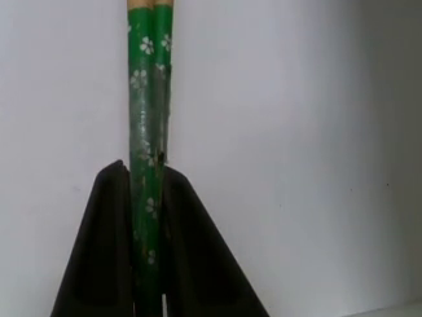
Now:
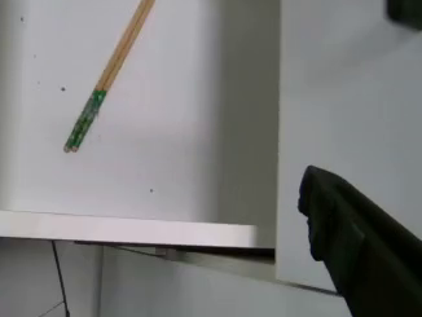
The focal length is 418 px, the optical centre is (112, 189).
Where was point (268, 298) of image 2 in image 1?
out of view
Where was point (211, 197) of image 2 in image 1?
[383, 260]
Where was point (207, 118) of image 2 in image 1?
[337, 86]
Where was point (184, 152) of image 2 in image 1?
[301, 176]
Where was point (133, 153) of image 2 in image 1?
hidden
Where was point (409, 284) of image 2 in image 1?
on the gripper
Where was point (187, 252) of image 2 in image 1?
out of view
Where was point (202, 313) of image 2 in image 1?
out of view
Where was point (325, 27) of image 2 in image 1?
out of view
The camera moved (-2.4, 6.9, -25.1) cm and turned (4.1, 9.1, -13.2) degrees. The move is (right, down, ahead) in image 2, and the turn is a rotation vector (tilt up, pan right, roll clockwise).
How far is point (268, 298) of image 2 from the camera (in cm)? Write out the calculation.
Match in image 1: out of view, so can't triangulate
Depth by eye ≈ 29.9 cm
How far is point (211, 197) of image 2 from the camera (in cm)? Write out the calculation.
Match in image 1: (383, 260)
Lens distortion: small
With the camera's turn undone = (383, 260) rotated by (-4.1, -9.1, 13.2) degrees = (277, 333)
Disparity in y = 333 − 197 = 136 px
Pixels from centre = 333 − 189 = 144 px
Depth = (focal length × move down − pixels from centre × move ahead) / disparity = (418 × 6.9 − 144 × (-25.1)) / 136 = (2884.2 − (-3614.4)) / 136 = 6498.6 / 136 = 47.8 cm
